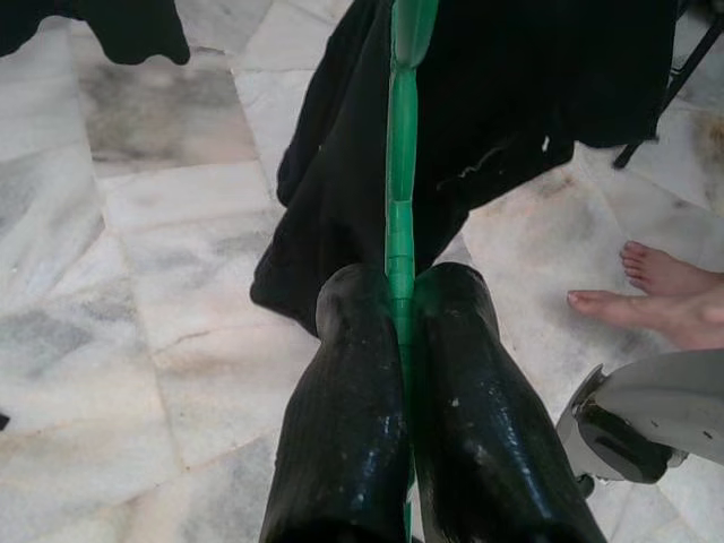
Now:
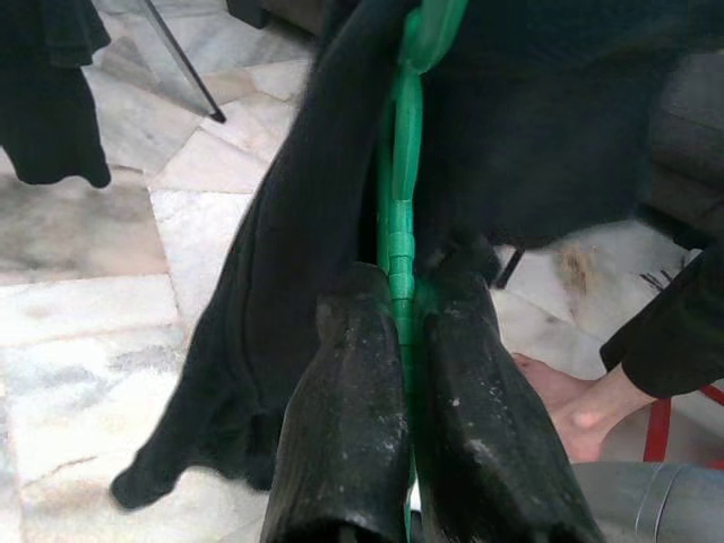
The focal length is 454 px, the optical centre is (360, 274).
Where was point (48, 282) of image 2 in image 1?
[150, 171]
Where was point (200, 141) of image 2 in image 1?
[280, 14]
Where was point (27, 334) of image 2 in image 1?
[139, 221]
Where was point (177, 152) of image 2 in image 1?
[257, 28]
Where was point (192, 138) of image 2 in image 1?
[272, 10]
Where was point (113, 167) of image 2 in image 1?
[195, 49]
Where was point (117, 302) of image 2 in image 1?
[213, 190]
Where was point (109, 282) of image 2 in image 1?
[204, 170]
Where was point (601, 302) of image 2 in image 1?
out of view
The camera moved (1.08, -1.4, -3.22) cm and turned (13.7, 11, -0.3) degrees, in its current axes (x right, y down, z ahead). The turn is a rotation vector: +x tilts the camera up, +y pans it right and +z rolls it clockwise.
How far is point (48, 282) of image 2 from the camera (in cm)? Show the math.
Match in image 1: (150, 171)
Lens distortion: small
Corrected for the turn = (150, 171) rotated by (-13.7, -11, 0.3) degrees = (40, 275)
Parallax in x = 40 - 48 = -8 px, too small to triangulate
Estimated depth ≈ 81.6 cm
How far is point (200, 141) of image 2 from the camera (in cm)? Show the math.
Match in image 1: (280, 14)
Lens distortion: small
Corrected for the turn = (280, 14) rotated by (-13.7, -11, 0.3) degrees = (200, 134)
Parallax in y = 134 - 141 = -7 px, too small to triangulate
Estimated depth ≈ 108.9 cm
